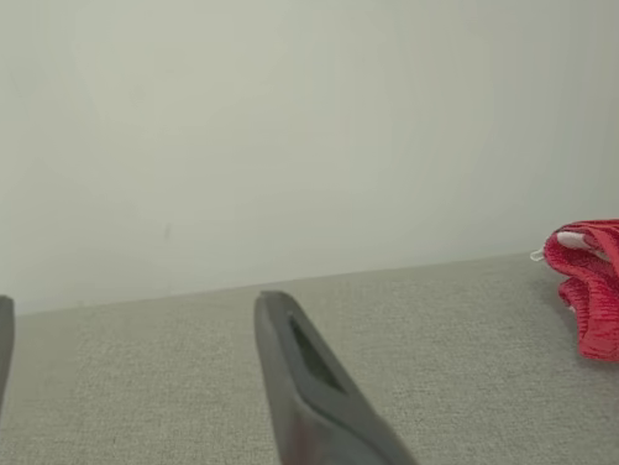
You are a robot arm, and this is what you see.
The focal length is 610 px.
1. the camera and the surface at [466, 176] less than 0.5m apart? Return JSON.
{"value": false}
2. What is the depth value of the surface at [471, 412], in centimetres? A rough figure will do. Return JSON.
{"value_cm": 31}
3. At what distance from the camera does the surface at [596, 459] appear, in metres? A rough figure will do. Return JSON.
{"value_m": 0.28}
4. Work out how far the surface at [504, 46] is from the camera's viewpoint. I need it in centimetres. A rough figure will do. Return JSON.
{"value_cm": 58}
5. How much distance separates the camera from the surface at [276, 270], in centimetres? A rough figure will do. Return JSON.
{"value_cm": 64}
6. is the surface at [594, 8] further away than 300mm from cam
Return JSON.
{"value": true}
